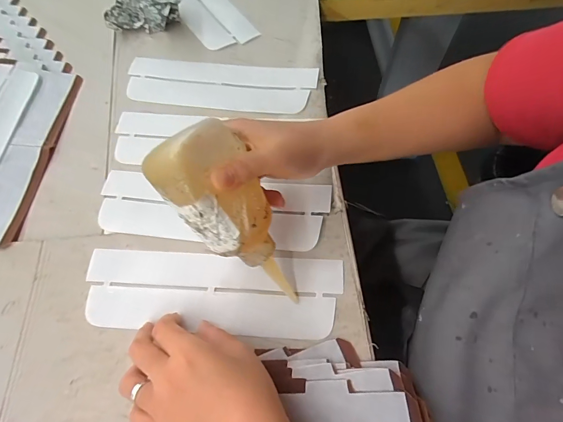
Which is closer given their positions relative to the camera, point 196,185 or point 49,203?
point 196,185

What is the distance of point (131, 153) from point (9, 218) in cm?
13.0

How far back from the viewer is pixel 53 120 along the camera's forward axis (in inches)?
15.37

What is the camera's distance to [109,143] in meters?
0.382

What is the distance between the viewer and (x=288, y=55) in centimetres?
43.7

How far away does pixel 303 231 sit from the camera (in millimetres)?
326

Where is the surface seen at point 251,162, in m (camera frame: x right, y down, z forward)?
(-0.021, -0.034, 0.244)

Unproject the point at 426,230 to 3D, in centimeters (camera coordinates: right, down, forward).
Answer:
(21.5, 2.8, 51.6)

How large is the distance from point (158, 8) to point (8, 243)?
0.314m

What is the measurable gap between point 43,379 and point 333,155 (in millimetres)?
299

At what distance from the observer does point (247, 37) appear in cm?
45.1

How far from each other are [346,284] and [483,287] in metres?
0.122

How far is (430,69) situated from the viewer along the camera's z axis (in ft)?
2.999

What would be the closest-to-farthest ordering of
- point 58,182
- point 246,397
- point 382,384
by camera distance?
point 246,397
point 382,384
point 58,182

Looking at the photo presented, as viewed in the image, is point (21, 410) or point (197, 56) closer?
point (21, 410)

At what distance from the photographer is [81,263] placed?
1.065 ft

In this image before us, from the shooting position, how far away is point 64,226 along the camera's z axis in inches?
13.29

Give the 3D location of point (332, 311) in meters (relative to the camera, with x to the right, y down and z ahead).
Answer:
(0.043, 0.086, 0.296)

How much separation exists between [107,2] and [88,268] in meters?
0.395

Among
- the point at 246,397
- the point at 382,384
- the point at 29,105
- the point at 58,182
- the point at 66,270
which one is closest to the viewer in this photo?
the point at 246,397

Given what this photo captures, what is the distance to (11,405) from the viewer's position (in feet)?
0.902

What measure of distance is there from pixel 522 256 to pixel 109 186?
35.3 cm

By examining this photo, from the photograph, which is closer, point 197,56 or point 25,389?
point 25,389
